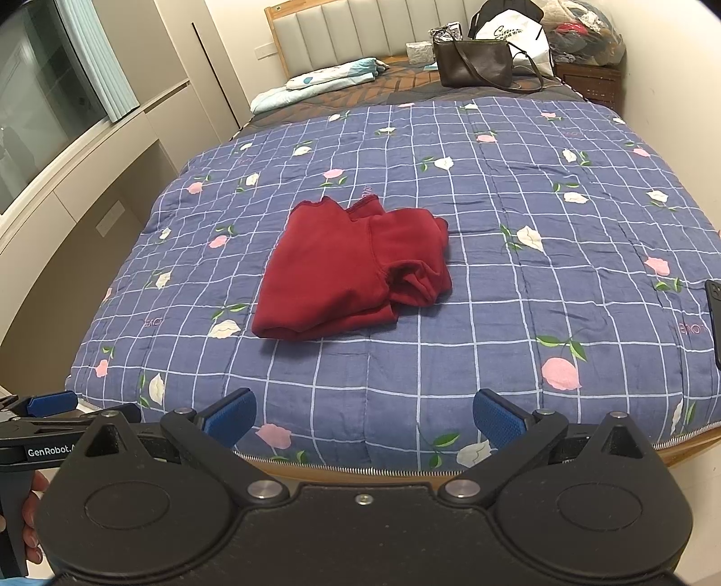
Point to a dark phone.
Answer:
(714,320)

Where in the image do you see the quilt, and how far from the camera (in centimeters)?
[518,289], 42.9 centimeters

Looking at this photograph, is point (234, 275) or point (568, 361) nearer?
point (568, 361)

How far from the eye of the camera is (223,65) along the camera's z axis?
5.604 feet

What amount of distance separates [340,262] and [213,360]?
24.7 centimetres

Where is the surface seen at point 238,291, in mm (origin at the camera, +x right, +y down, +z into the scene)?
(-223, -35, 565)

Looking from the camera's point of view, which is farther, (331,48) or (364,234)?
(331,48)

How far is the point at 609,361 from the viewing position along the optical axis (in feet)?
1.07

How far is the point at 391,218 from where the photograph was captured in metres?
0.51

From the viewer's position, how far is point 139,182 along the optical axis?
1494 millimetres

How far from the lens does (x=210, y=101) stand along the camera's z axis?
165.3 cm

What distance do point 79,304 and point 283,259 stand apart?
1636 millimetres

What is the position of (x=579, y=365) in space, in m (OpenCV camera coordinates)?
(0.255, 0.065, 0.338)

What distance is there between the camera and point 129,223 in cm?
166.9

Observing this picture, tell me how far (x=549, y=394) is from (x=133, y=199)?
2.18 metres

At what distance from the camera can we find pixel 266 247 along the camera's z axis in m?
0.63

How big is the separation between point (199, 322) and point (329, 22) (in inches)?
73.50

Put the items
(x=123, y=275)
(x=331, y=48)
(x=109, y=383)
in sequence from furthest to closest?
(x=331, y=48) > (x=123, y=275) > (x=109, y=383)

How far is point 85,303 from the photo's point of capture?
1.36 metres
